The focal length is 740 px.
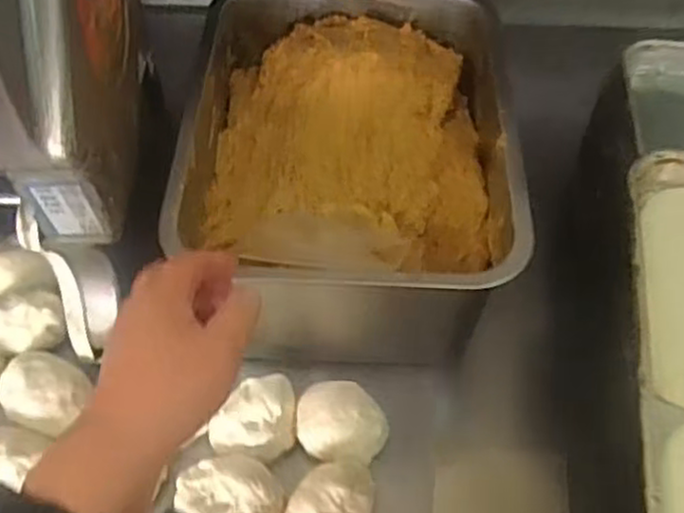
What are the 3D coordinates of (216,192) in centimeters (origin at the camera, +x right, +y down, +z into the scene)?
(-10.6, -5.3, 63.8)

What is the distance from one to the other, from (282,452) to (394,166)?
0.26m

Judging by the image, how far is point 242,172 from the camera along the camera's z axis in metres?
0.66

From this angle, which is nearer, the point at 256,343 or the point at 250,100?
the point at 256,343

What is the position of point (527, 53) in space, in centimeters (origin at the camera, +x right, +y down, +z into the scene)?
(20.9, -22.6, 85.1)

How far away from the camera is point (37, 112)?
1.342 ft

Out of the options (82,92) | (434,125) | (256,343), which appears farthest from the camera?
(434,125)

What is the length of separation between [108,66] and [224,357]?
23.4cm

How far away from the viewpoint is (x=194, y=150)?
1.925 ft

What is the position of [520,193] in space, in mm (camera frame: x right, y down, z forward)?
(130, -45, 546)

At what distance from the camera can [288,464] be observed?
22.61 inches

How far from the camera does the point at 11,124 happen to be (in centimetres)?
40.5

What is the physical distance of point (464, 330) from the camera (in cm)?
61.8

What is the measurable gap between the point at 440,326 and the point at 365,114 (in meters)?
0.21

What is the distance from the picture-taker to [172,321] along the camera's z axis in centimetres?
36.1

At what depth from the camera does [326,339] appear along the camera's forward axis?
613 millimetres

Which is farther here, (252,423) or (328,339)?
(328,339)

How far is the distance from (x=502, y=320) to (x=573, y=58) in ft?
1.00

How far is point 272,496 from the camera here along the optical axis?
0.53m

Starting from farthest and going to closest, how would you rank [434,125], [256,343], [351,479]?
1. [434,125]
2. [256,343]
3. [351,479]

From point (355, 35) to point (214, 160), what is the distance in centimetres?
17.8

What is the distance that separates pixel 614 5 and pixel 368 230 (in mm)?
573

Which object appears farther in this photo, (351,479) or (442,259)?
(442,259)
